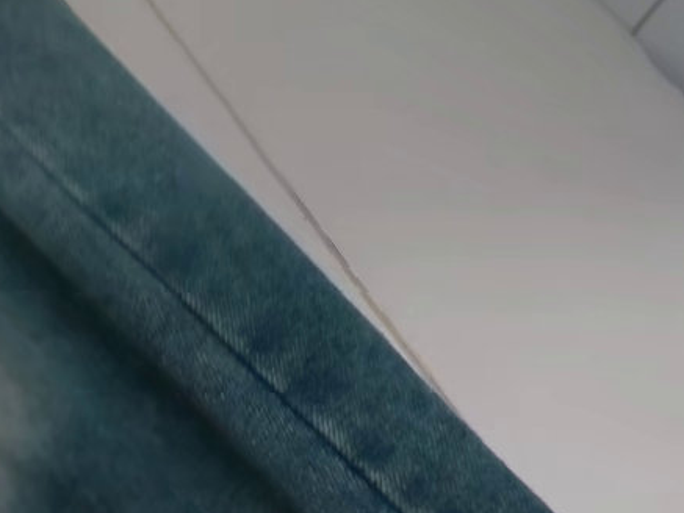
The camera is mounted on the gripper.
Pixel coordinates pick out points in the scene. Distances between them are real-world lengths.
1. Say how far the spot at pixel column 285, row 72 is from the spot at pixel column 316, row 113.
~3.4 cm
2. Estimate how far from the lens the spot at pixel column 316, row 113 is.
The spot at pixel column 316, row 113 sits about 49.5 cm away.
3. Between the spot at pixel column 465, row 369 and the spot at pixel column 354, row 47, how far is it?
Straight line: 25.9 cm.
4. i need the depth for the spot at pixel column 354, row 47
Roughly 58.0 cm from the viewpoint.
